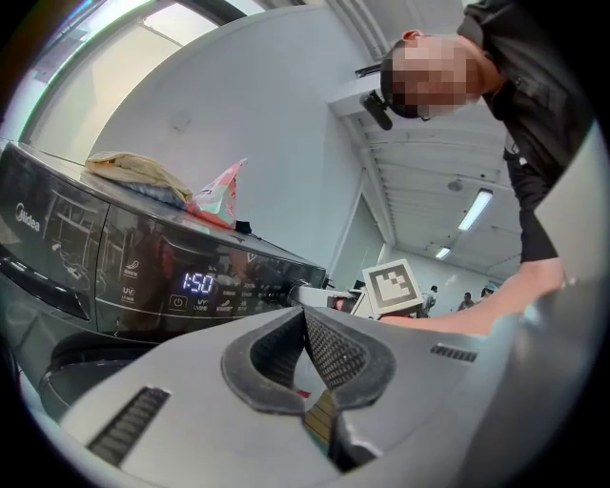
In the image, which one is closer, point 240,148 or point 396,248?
point 240,148

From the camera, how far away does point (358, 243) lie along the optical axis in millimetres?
2946

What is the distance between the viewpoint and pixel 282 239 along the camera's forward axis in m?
1.232

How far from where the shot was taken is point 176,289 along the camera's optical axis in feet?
0.377

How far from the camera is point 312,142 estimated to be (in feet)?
3.907

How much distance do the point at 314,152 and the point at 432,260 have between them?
5.166 m

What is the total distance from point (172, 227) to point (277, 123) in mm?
1193

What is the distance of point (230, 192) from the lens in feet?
1.248

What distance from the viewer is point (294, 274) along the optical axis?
0.255 metres

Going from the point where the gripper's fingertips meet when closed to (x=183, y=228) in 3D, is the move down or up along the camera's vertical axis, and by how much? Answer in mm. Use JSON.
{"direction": "up", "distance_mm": 66}

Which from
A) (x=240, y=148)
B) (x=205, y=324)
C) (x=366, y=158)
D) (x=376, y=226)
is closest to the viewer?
(x=205, y=324)

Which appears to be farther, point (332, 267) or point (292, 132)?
point (332, 267)

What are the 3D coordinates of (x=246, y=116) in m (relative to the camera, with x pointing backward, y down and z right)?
(-0.733, -0.824, -0.380)

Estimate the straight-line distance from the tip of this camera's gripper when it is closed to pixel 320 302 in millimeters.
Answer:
100

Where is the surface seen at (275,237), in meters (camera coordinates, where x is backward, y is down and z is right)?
(-1.175, -0.029, -0.233)

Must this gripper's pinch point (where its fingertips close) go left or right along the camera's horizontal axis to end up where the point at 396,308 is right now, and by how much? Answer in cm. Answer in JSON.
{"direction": "right", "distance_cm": 10.2}

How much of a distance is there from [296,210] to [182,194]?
3.397 ft

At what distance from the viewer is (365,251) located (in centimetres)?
337.4

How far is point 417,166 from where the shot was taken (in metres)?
1.714

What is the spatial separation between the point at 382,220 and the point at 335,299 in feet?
12.714

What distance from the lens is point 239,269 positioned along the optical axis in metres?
0.171

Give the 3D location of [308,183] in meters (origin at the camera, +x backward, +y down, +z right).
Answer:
(-1.296, -0.546, 0.040)

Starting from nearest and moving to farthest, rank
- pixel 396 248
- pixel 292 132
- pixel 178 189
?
pixel 178 189 < pixel 292 132 < pixel 396 248

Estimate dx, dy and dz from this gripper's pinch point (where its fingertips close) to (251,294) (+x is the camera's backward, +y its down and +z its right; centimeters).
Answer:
(-7.9, 2.1, -8.3)

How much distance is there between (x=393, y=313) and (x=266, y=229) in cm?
103.3

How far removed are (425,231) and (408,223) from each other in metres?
0.573
